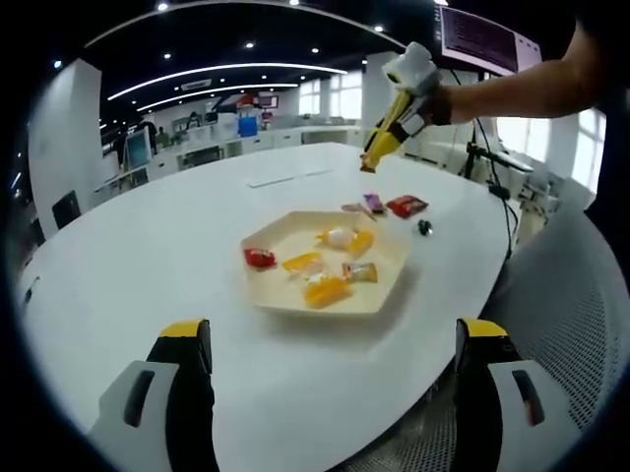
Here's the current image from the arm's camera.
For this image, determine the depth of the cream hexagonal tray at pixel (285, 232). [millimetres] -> 325 millimetres.
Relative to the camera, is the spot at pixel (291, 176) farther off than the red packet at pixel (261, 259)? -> Yes.
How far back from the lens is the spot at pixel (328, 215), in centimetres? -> 34.0 centimetres.
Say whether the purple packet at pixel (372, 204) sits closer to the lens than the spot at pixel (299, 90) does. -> Yes.
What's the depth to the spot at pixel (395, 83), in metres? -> 0.249 metres.
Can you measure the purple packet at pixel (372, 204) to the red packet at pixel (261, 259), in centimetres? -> 26.7 centimetres.
